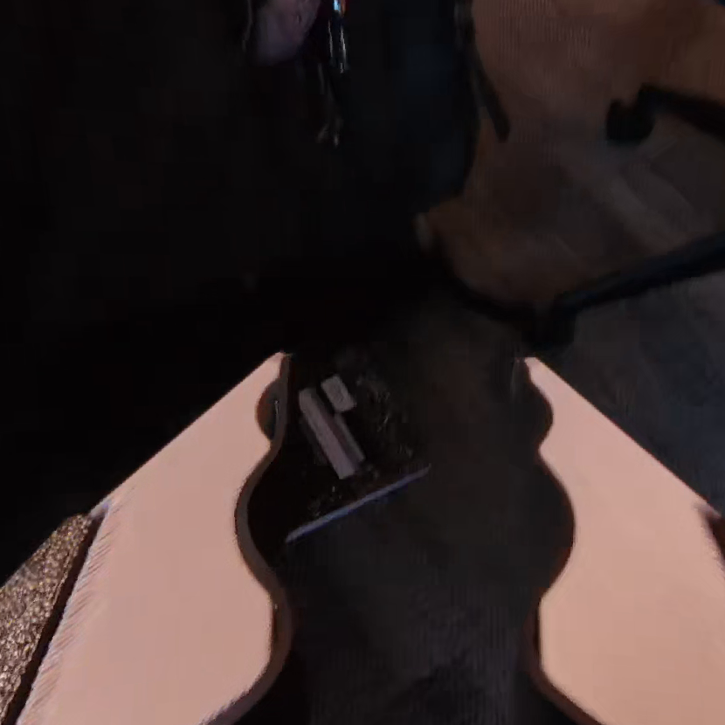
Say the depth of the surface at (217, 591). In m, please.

0.081m.

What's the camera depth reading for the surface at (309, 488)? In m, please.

0.686m.

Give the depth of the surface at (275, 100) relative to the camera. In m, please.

0.478m.

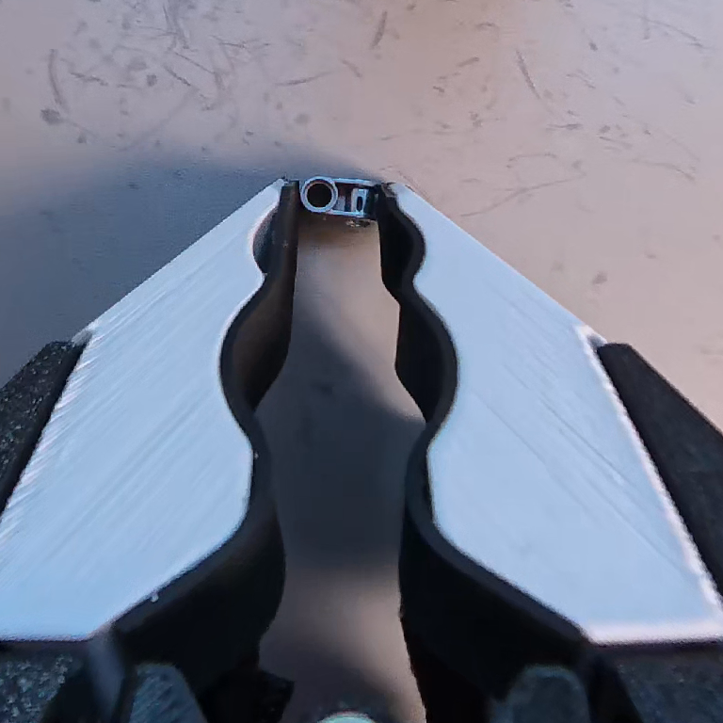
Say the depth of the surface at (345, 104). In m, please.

0.154m.

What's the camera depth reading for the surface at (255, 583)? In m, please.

0.075m.

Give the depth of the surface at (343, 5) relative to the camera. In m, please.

0.155m.

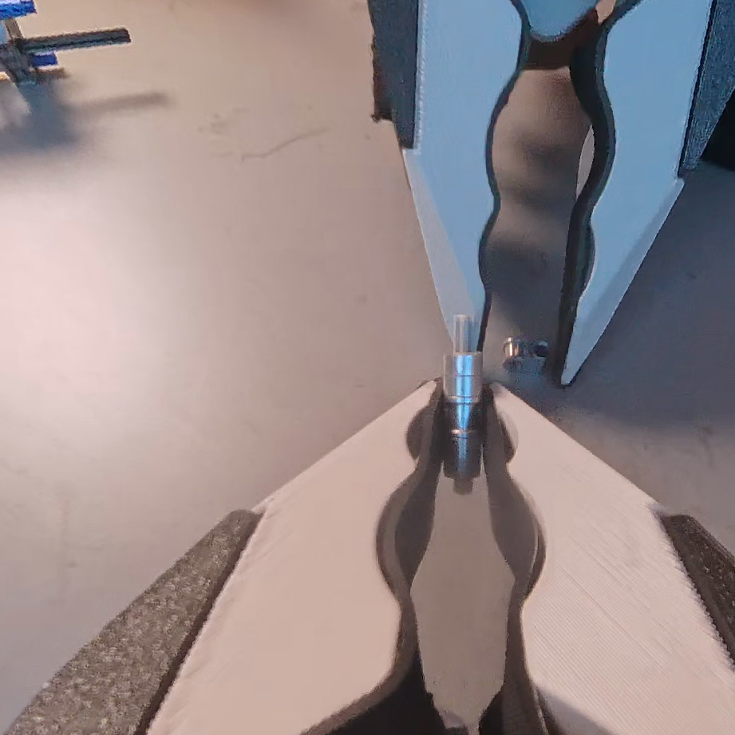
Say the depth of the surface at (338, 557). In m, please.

0.087m.

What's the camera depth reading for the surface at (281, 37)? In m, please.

0.301m.

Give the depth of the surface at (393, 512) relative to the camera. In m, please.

0.095m.

